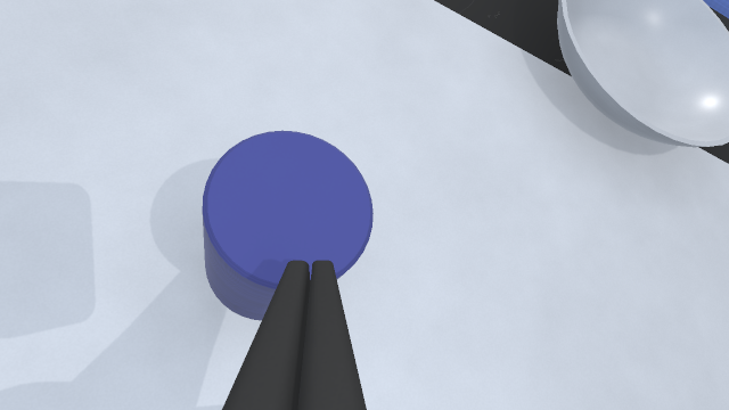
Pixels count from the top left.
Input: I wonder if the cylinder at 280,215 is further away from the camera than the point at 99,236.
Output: No.
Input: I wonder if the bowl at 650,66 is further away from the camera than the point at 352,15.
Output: Yes.
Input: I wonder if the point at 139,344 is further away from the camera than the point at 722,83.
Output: No.
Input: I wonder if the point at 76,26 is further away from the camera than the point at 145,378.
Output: Yes.
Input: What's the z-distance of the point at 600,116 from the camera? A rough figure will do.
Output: 0.27 m.
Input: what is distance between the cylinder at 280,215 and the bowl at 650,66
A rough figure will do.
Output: 0.28 m.
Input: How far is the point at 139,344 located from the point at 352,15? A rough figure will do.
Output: 0.18 m.
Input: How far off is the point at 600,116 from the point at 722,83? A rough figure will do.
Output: 0.08 m.
